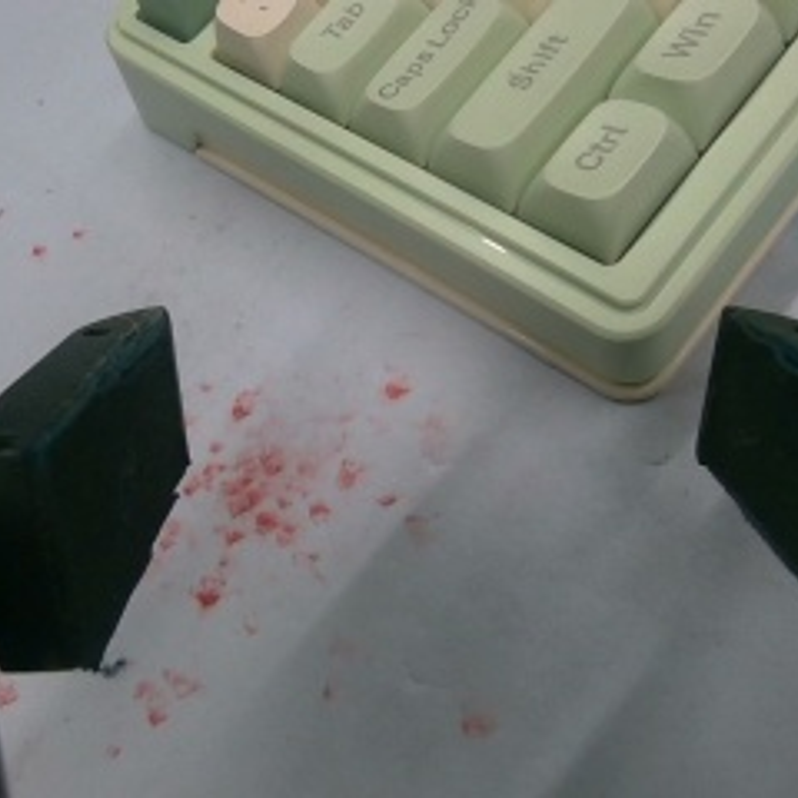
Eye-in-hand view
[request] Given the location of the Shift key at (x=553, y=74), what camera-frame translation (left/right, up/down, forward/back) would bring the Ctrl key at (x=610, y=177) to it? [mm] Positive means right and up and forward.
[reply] -6, +19, +9
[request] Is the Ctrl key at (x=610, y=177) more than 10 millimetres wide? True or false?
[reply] true
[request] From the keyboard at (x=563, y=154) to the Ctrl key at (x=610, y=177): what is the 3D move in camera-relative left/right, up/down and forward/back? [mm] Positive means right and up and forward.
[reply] +6, -5, -5
